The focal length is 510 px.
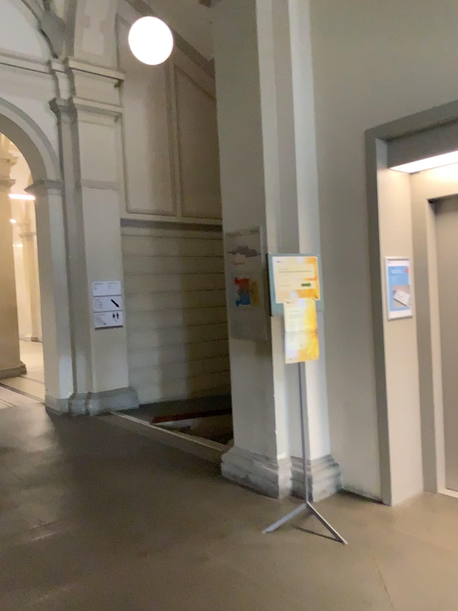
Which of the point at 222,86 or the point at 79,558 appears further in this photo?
the point at 222,86

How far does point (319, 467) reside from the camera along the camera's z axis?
12.7ft

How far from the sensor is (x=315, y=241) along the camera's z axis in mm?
4016

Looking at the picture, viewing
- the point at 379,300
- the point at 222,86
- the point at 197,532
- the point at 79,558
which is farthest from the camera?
the point at 222,86

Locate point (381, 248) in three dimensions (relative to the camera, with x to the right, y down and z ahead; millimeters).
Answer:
(1085, -357, 3588)

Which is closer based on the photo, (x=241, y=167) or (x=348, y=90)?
(x=348, y=90)

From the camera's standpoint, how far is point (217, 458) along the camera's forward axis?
4.83m

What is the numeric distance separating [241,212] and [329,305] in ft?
3.43

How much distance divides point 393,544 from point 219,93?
11.6 feet

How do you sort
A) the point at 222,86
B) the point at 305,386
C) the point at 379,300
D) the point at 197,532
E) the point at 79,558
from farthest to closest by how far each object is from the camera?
the point at 222,86 > the point at 305,386 > the point at 379,300 > the point at 197,532 > the point at 79,558

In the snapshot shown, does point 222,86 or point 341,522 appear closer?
point 341,522

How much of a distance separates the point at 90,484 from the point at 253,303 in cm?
205

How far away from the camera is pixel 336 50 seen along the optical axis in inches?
152

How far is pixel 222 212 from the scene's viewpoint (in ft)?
14.1

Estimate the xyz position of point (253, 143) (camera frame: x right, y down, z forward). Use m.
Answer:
(0.20, -1.26, 4.10)

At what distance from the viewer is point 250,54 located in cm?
406

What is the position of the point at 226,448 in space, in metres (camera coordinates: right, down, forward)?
(-0.01, 1.45, 4.93)

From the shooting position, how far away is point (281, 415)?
391 cm

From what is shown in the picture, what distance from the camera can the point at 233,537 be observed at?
3.29 meters

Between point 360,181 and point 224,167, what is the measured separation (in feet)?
3.70

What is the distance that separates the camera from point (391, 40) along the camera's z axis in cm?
348

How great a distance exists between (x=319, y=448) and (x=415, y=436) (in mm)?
722

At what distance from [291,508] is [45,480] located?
218cm
